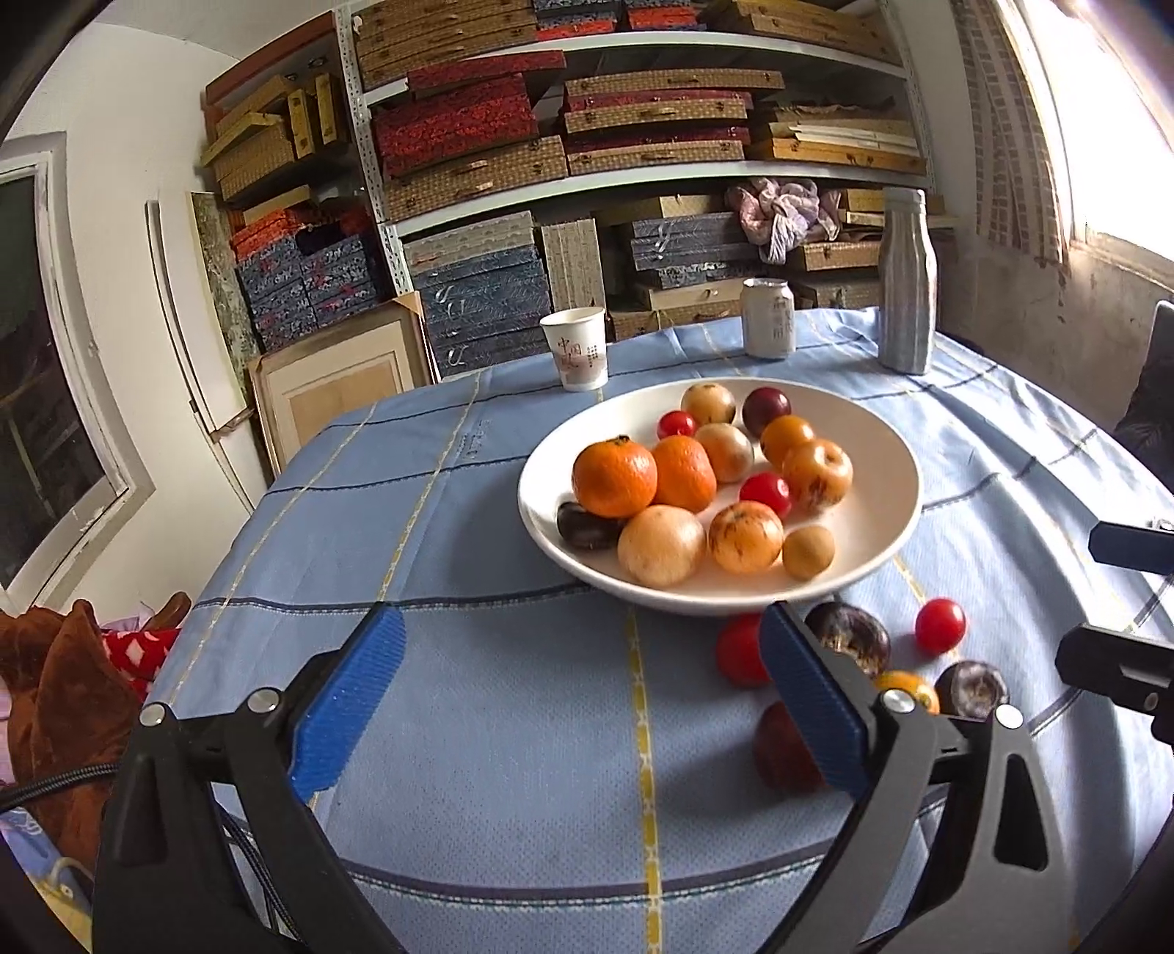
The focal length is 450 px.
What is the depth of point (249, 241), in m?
1.084
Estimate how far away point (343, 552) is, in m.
0.314
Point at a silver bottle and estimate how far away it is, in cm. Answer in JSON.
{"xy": [907, 319], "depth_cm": 37.5}
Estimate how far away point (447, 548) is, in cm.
30.2
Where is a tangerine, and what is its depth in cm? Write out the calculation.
Pixel: (613, 475)
Opposite edges: (571, 477), (657, 477)
Apparent span = 657 - 571 = 86 px
Actual span ≈ 4.3 cm
Depth = focal length × actual span / apparent span = 450 × 4.3 / 86 = 22.5 cm
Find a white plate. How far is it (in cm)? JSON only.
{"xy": [878, 514], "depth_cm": 22.1}
